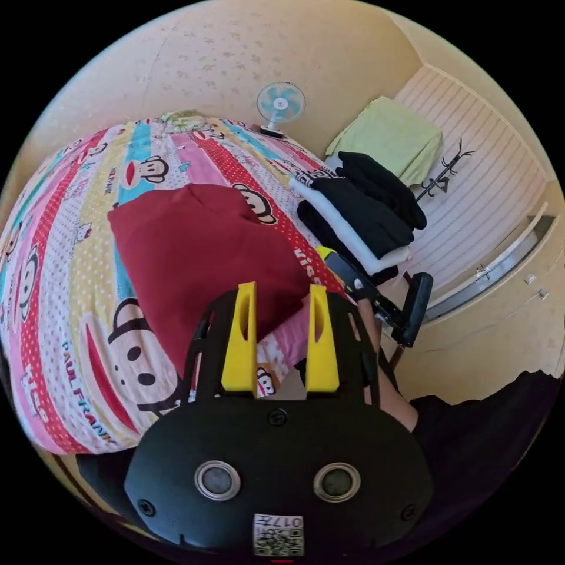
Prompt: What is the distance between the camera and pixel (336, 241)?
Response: The estimated depth of pixel (336, 241) from the camera is 441 millimeters.

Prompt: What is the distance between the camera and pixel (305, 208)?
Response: The estimated depth of pixel (305, 208) from the camera is 495 millimeters.

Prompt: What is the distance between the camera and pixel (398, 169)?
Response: The estimated depth of pixel (398, 169) from the camera is 1300 millimeters.

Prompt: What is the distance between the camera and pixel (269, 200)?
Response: The estimated depth of pixel (269, 200) from the camera is 495 millimeters.

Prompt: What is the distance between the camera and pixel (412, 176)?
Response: The estimated depth of pixel (412, 176) from the camera is 1303 millimeters.

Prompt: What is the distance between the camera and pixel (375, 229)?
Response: The estimated depth of pixel (375, 229) from the camera is 346 millimeters.

